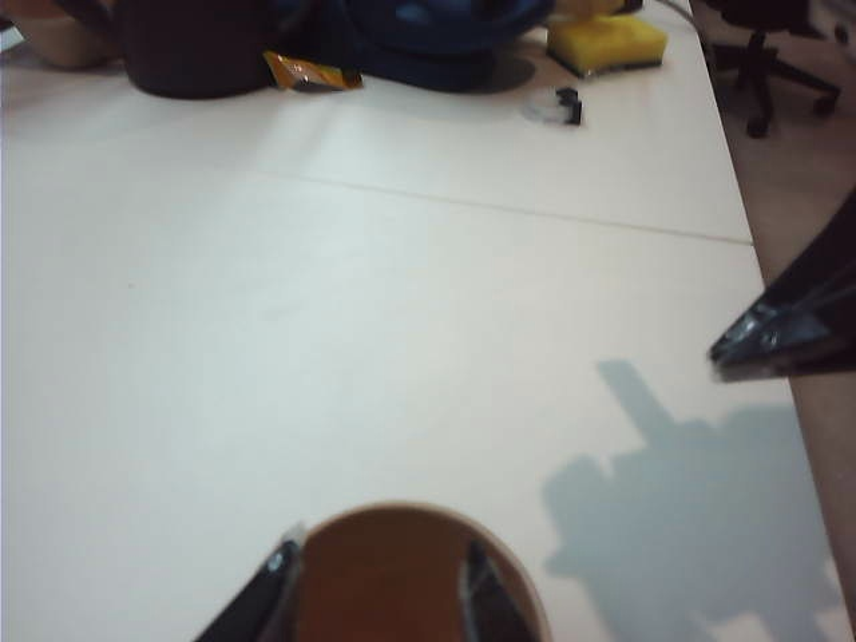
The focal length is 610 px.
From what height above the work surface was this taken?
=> Approx. 9.9 inches
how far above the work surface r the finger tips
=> Approx. 6.2 inches
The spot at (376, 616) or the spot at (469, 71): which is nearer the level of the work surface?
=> The spot at (469, 71)
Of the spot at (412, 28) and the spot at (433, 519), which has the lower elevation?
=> The spot at (412, 28)
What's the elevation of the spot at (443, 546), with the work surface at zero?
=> Approx. 3.1 inches
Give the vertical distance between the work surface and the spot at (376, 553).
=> Approx. 2.8 inches
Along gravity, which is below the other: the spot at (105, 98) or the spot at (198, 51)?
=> The spot at (105, 98)
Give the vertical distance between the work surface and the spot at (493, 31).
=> Approx. 2.4 inches
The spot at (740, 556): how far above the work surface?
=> Approx. 0.0 inches
